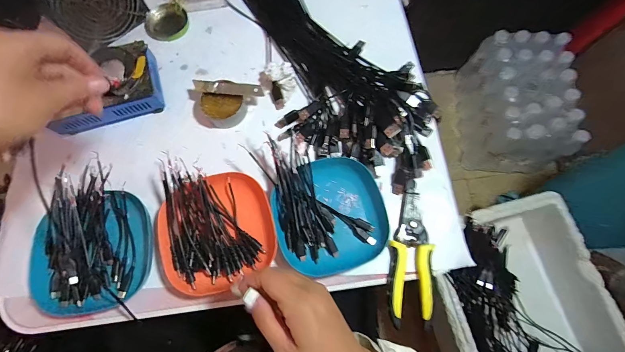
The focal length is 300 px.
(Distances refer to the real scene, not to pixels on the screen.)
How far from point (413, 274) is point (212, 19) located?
0.49 m

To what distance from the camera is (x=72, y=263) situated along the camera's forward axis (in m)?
0.36

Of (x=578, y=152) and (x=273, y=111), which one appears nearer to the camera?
(x=273, y=111)

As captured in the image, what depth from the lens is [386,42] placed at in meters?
0.47

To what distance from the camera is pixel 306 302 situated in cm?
25.7

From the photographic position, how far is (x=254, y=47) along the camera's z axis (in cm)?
47.5

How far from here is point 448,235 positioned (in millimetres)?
402

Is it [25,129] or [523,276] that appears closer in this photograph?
[25,129]

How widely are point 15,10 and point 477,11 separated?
1033 millimetres

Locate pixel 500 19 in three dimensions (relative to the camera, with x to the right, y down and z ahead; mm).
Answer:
(511, -425, 814)

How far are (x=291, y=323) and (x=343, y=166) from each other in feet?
0.70

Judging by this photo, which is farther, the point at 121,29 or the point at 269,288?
the point at 121,29

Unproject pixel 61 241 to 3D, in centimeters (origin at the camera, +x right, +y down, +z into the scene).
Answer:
(-31.0, 8.0, 36.2)

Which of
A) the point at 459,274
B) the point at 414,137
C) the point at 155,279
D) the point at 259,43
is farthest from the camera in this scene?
the point at 459,274

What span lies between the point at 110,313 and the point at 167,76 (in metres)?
0.34

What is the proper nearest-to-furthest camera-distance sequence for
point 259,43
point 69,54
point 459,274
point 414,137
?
1. point 69,54
2. point 414,137
3. point 259,43
4. point 459,274

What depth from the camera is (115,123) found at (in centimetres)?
42.7

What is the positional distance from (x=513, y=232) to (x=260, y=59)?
2.080 ft

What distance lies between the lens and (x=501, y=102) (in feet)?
2.53

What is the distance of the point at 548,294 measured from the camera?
0.61 metres

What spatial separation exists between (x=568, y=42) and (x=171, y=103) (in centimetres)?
98.8

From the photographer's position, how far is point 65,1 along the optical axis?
0.38 metres

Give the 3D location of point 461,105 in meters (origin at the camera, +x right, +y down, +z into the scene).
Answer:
(0.481, -0.228, 0.963)
